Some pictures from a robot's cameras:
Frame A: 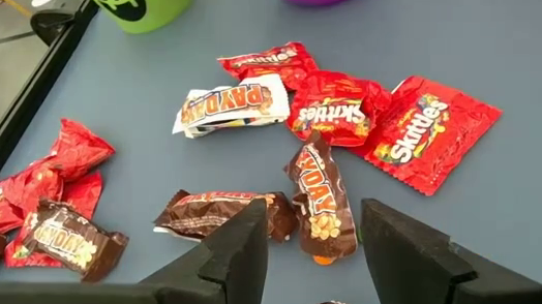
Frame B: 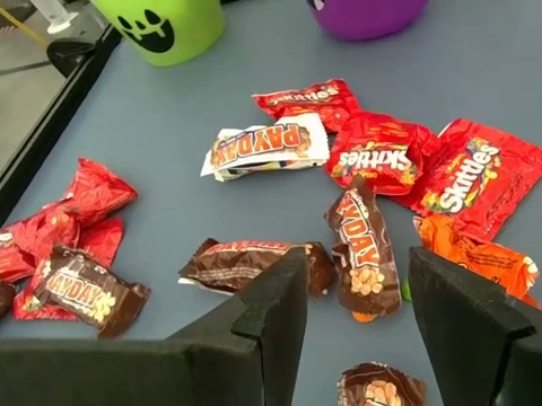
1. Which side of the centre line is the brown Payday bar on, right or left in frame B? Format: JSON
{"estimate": "left"}
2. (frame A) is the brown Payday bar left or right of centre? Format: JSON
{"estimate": "left"}
